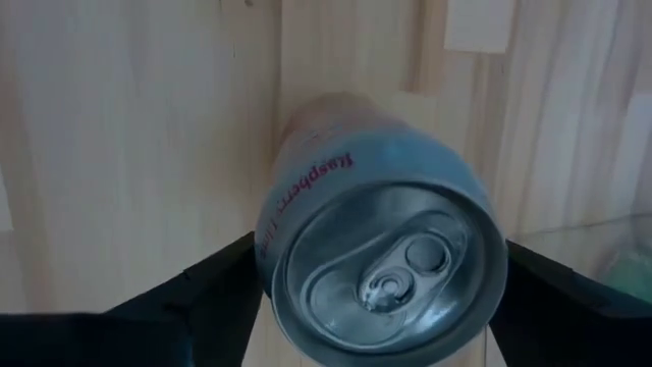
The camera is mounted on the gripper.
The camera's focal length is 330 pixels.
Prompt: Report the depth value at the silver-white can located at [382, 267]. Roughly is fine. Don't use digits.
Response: three inches

